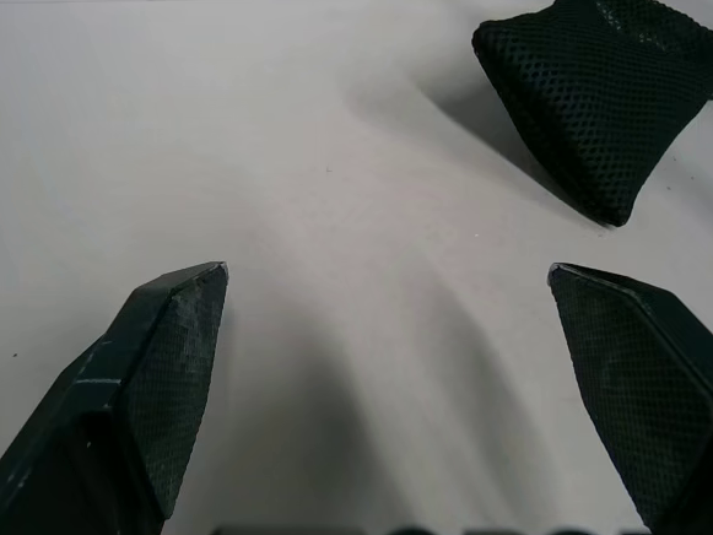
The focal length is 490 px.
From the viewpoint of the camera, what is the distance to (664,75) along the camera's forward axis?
193 mm

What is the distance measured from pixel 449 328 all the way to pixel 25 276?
109mm

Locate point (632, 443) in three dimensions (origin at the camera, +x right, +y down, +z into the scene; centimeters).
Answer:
(4.2, 2.7, 7.4)

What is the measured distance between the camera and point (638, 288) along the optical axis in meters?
0.078

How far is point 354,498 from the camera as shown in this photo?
10.4 cm

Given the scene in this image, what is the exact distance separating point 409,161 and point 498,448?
104 mm

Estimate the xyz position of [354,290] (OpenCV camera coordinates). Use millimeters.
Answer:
(-1, 6, 136)

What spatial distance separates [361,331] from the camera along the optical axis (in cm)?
12.8

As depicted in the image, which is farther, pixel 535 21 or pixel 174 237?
pixel 535 21

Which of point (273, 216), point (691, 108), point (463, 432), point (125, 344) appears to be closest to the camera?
point (125, 344)

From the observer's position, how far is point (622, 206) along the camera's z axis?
0.572ft

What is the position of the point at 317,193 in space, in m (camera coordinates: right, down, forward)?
(-0.013, -0.024, 0.157)

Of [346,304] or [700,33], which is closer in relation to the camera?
[346,304]

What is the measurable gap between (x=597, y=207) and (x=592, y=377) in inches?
4.30

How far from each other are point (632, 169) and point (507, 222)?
54 millimetres

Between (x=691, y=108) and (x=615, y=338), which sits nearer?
(x=615, y=338)

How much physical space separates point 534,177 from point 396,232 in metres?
0.069

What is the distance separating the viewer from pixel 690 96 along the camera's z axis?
19.7cm

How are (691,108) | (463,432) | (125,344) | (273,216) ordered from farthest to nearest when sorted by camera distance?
(691,108) → (273,216) → (463,432) → (125,344)

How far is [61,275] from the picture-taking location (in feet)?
0.384

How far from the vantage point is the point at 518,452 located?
115 millimetres

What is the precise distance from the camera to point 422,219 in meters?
0.160

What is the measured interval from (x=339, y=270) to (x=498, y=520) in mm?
73
